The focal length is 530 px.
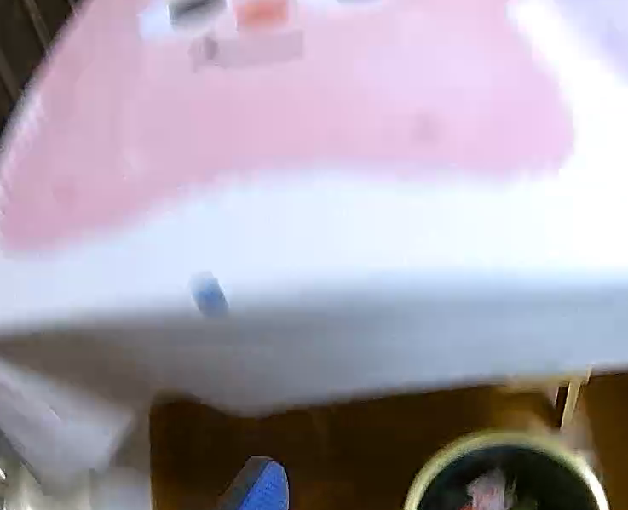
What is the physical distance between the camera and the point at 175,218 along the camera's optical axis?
0.23m

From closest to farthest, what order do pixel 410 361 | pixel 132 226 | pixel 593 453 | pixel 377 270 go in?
pixel 377 270 < pixel 132 226 < pixel 410 361 < pixel 593 453

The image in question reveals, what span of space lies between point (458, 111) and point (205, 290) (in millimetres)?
139

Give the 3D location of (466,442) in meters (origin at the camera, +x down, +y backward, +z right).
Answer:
(0.206, -0.537, 0.163)

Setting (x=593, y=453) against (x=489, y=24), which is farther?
(x=593, y=453)

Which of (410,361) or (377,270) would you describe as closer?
(377,270)

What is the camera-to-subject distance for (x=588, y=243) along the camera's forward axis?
19.1 centimetres

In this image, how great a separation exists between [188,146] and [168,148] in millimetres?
11

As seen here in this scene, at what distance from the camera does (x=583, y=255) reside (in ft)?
0.62

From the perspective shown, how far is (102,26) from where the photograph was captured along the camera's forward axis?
332 mm

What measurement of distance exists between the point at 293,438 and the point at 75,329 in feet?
2.09

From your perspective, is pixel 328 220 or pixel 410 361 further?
pixel 410 361

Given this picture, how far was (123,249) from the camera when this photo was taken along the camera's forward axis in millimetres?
221

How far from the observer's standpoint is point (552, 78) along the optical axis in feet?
0.81

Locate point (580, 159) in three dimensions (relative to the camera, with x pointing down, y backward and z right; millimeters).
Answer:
(-46, -215, 117)

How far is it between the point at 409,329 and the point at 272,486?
0.445ft

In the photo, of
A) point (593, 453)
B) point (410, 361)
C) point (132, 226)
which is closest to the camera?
point (132, 226)

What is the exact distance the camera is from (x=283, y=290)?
0.20m

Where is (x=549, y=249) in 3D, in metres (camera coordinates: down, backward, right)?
(-0.003, -0.192, 0.091)

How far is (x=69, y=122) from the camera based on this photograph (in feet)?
0.91

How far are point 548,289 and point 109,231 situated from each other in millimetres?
193

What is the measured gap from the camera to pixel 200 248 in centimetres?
21.4

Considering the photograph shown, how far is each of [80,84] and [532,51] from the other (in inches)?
10.49
